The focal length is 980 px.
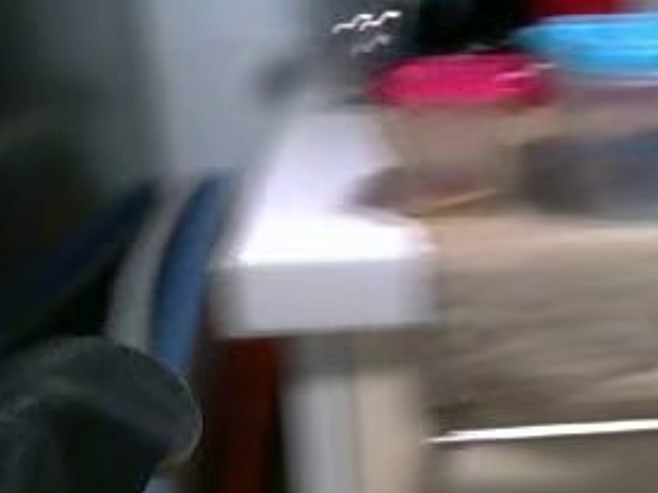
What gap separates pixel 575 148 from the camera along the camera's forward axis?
434 millimetres

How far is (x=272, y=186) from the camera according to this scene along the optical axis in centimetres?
57.3

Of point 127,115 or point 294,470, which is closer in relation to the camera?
point 294,470

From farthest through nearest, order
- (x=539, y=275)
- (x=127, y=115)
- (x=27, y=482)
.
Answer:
(x=127, y=115), (x=539, y=275), (x=27, y=482)

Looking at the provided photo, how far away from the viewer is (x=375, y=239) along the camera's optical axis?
1.505ft

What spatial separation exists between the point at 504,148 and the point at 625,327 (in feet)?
0.320

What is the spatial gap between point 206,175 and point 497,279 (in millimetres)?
576

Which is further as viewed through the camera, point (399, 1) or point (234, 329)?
point (399, 1)

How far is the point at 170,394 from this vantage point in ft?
0.331

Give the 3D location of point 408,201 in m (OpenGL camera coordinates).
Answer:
(0.038, 0.021, -0.468)

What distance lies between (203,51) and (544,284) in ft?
1.903

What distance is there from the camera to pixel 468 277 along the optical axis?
42.7cm

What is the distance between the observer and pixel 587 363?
431 millimetres

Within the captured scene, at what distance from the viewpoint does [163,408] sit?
98mm

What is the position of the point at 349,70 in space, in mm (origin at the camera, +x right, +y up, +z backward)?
(20, 165, -934)

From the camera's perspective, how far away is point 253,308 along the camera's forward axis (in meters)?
0.436

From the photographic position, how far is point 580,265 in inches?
16.78

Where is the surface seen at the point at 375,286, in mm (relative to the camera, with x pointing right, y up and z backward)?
(21, -19, -432)

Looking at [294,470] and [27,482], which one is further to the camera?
[294,470]

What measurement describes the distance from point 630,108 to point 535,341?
10.8 cm

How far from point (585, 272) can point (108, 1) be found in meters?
0.492

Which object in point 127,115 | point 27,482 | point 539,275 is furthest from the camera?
point 127,115

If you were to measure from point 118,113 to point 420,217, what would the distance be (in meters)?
0.387
